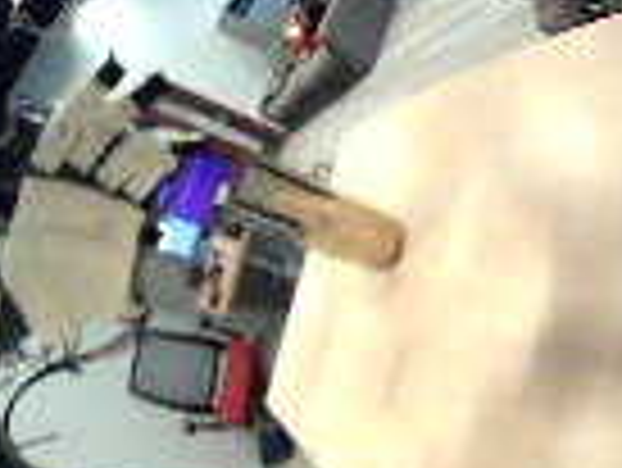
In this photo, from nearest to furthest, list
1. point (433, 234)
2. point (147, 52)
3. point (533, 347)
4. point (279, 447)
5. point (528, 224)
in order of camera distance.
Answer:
point (533, 347), point (528, 224), point (433, 234), point (279, 447), point (147, 52)

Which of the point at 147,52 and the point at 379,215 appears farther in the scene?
the point at 147,52

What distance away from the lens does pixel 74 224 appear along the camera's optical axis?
216 mm

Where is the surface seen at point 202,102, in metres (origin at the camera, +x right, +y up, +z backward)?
(-1.338, 1.561, -3.943)

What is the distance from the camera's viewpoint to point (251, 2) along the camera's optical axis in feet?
12.36

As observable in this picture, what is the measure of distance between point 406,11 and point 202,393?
3.44m

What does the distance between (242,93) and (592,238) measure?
440.6 centimetres

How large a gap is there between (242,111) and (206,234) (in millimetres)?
2421

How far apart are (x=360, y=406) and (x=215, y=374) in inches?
61.18

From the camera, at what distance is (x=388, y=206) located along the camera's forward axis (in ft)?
2.07

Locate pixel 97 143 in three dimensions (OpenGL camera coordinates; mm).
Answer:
(-143, 60, -209)

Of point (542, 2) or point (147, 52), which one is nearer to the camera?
point (542, 2)

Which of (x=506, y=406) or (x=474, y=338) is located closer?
(x=506, y=406)

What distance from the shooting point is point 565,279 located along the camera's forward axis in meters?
0.29

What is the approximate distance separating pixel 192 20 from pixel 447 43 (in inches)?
133.38

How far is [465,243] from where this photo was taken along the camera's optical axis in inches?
16.90

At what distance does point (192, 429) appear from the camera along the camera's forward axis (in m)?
1.59

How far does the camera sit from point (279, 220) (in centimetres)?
48.8

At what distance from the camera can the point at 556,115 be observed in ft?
1.16

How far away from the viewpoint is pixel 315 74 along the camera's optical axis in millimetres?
3023

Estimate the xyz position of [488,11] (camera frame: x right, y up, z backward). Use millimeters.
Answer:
(1033, 1413, -1700)

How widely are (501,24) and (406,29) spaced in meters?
1.22

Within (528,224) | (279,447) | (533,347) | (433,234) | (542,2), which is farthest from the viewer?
(279,447)
